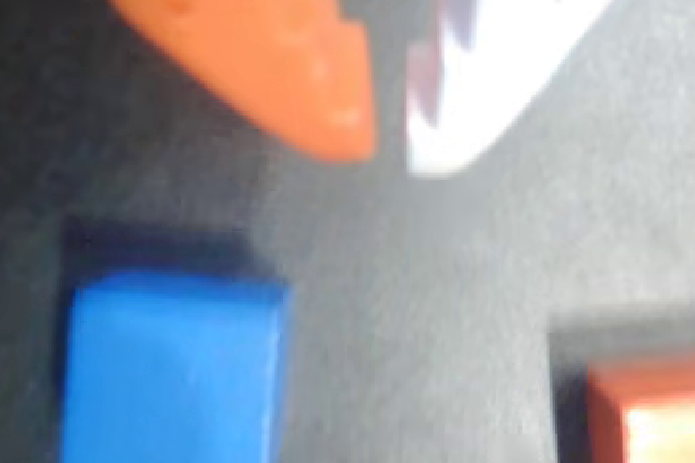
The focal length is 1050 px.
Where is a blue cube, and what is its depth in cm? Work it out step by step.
Position in the image: (174, 355)
Opposite edges: (65, 387), (279, 406)
Apparent size = √((279 − 65)² + (406 − 387)²) = 215 px
Real size ≈ 2.9 cm
Distance from the camera = focal length × real size ÷ apparent size = 1050 × 2.9 ÷ 215 = 14.2 cm
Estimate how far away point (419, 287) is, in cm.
16.4
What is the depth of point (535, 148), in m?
0.16
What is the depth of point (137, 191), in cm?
15.6
